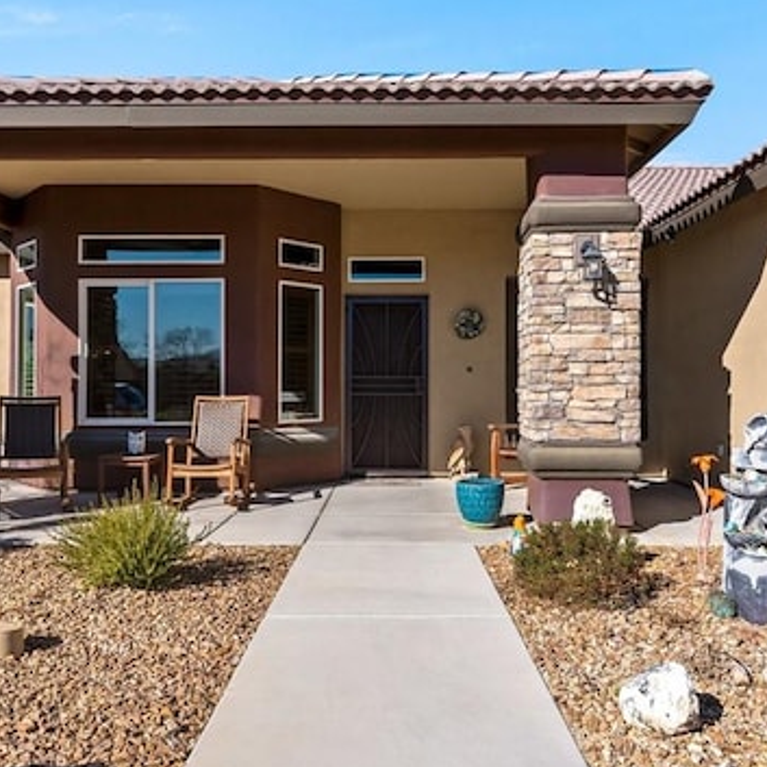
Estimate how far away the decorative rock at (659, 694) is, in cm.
276.0
